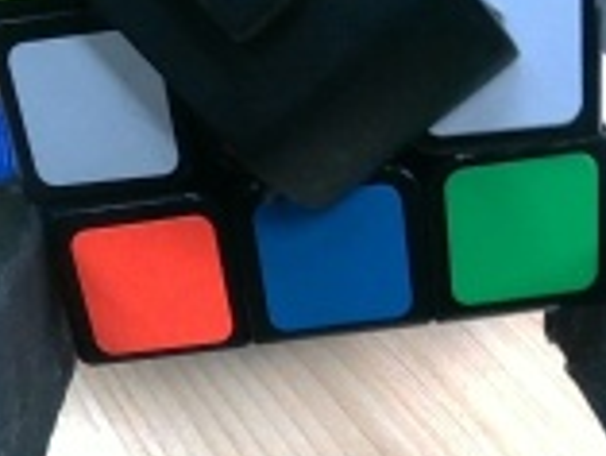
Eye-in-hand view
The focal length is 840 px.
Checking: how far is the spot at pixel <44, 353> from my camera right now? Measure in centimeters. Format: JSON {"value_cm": 10.1}
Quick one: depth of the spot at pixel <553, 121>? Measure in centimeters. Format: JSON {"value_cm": 9.2}
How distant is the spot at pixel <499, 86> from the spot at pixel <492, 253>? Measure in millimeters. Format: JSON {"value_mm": 20}
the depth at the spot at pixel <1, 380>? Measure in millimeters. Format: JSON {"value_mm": 87}
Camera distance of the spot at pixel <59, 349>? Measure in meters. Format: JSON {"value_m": 0.107}
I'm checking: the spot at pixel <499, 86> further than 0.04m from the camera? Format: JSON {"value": true}
